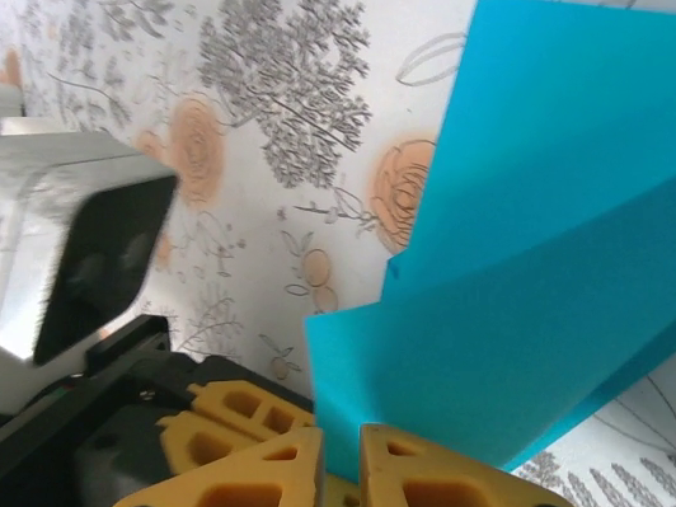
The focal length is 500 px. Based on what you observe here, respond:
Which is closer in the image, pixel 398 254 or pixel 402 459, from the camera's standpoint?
pixel 402 459

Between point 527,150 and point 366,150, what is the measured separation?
0.05m

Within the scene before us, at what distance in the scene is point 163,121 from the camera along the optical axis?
0.21 metres

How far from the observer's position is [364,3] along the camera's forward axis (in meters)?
0.12

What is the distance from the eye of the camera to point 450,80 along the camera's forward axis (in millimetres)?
110

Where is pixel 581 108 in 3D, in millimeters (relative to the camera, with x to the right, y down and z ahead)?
(42, -25, 87)

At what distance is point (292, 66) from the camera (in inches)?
5.78

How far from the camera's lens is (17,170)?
91 mm

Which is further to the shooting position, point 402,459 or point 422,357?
point 422,357

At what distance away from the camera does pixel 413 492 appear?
0.232 ft

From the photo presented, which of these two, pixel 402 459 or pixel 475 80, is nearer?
pixel 402 459

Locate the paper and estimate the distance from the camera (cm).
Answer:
(541,244), 9.3 cm

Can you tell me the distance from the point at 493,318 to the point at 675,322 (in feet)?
0.10

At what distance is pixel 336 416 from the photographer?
0.379 feet

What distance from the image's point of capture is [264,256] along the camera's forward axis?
16.8 centimetres

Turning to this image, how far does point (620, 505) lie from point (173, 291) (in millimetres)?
182

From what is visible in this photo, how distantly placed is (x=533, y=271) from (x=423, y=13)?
2.48 inches

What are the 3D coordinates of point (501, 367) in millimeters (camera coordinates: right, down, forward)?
(32, 23, 99)
